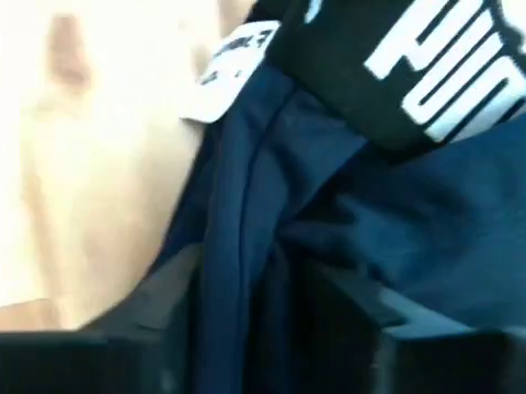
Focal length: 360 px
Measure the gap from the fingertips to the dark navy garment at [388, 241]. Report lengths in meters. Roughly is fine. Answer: 0.04 meters
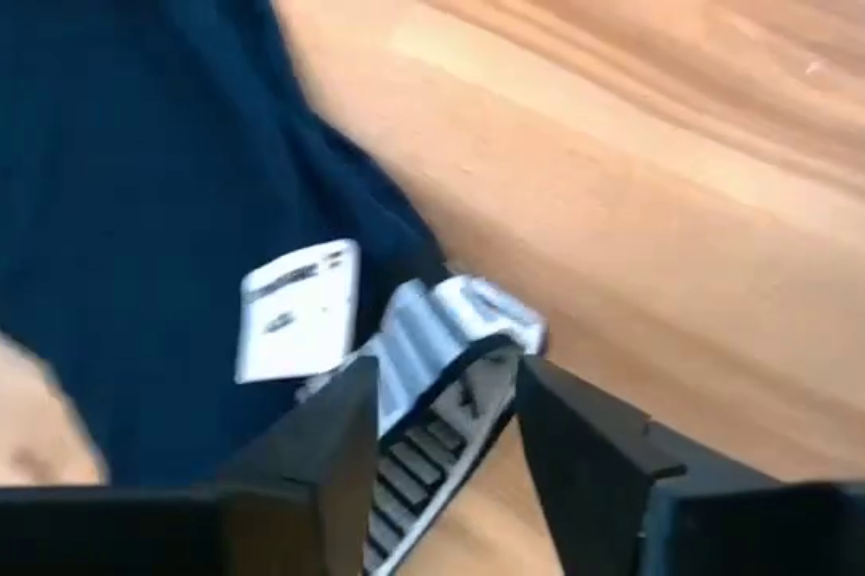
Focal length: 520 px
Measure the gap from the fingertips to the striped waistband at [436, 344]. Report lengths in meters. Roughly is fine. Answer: 0.03 meters
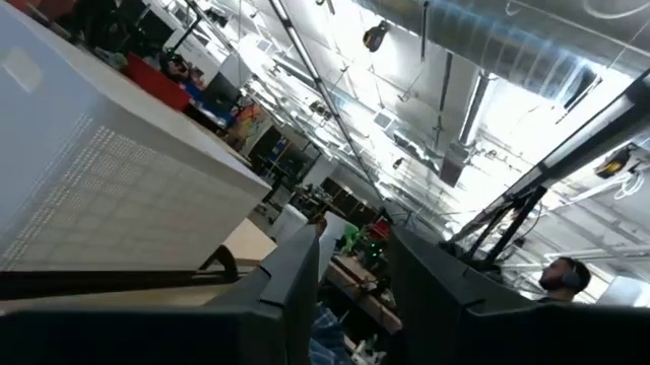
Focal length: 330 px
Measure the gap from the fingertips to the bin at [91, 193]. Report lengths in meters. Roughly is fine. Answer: 0.35 meters
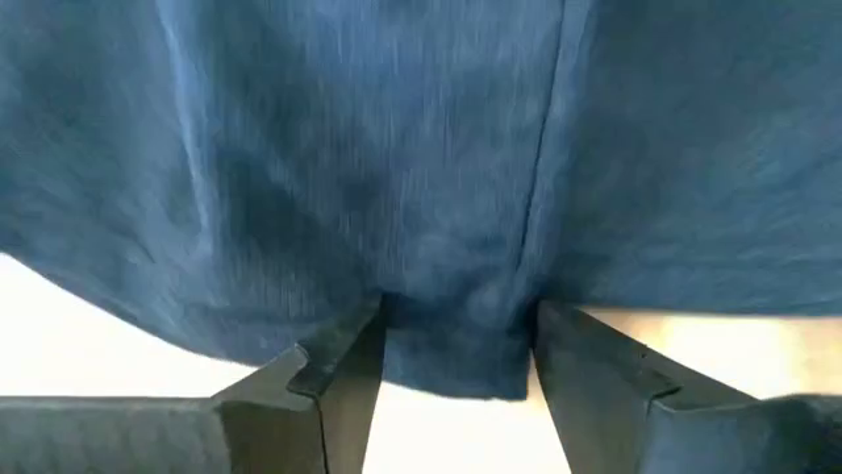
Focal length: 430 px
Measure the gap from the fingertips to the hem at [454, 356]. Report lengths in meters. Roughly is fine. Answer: 0.01 meters
